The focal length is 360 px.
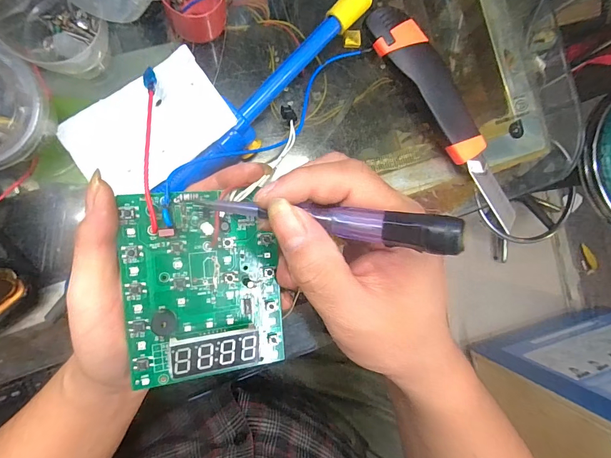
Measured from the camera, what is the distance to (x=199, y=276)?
0.214m

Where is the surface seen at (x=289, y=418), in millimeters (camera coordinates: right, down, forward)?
(-17, 192, 363)

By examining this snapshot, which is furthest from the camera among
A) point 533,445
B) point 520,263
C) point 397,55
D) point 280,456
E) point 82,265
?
point 520,263

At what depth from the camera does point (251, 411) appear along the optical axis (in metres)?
0.350

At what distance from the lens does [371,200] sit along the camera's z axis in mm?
161

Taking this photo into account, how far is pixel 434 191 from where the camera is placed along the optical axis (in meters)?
0.317

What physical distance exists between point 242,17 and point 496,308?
133.3 centimetres

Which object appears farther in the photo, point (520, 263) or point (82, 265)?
point (520, 263)

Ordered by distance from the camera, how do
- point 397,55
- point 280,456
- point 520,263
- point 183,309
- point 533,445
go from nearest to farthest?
point 183,309
point 397,55
point 280,456
point 533,445
point 520,263

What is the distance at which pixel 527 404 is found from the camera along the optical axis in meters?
1.028

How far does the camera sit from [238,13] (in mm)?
330

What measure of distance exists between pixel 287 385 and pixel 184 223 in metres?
0.347

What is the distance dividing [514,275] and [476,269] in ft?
0.552

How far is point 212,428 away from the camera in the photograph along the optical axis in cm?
34.4

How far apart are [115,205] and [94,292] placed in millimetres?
48

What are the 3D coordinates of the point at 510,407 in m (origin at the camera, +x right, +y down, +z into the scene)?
(0.621, 0.541, 1.101)

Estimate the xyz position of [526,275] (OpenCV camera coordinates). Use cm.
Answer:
(81.0, 17.1, 132.8)

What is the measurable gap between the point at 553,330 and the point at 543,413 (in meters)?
0.371

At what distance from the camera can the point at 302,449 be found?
34.0cm

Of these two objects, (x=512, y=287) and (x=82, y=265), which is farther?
(x=512, y=287)

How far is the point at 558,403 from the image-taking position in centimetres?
90.7

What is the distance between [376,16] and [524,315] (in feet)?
4.570

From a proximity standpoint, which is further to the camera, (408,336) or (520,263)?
(520,263)
